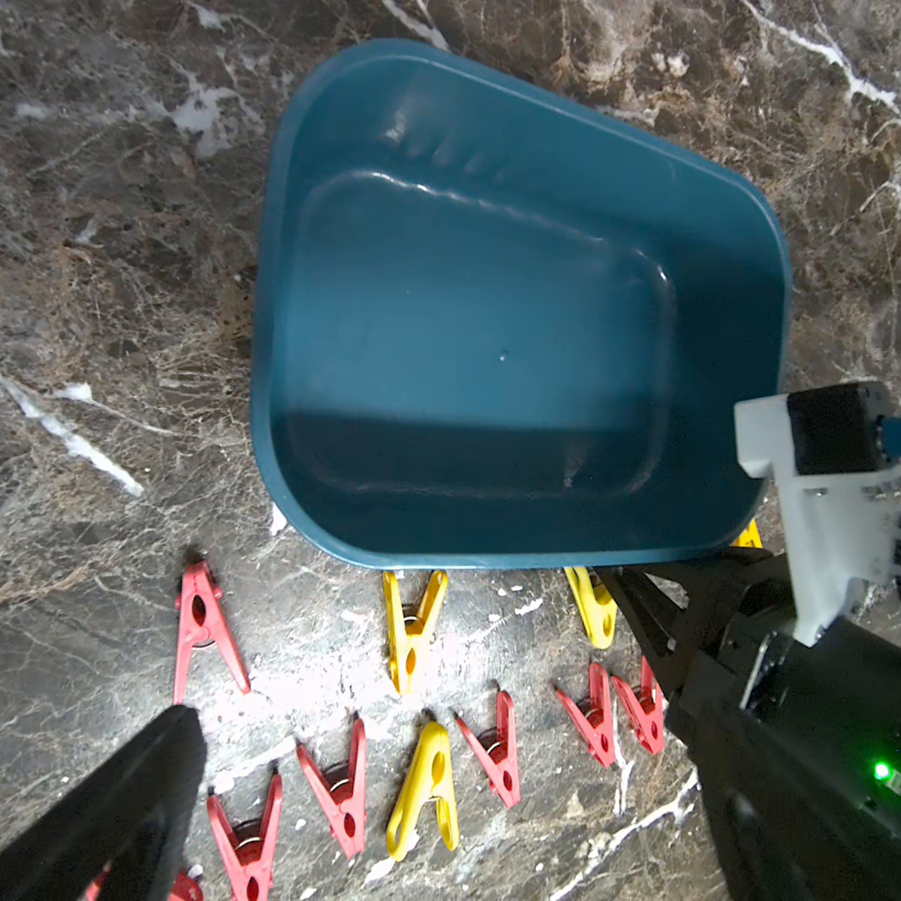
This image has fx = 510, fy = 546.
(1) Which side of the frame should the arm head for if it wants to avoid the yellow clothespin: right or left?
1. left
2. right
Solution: 1.
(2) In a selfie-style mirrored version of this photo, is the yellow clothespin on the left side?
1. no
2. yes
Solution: 2.
